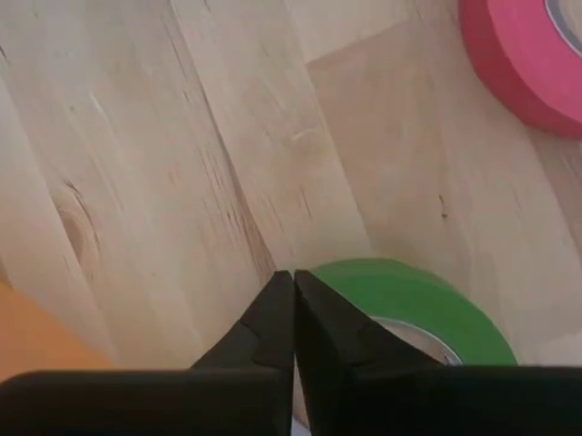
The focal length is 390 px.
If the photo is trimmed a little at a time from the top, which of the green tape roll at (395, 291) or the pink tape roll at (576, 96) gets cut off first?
the pink tape roll
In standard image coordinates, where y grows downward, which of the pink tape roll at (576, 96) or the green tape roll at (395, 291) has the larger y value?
the green tape roll
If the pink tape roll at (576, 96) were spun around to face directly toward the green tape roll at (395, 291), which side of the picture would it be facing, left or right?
left
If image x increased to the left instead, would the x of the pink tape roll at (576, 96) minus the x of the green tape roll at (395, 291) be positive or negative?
negative
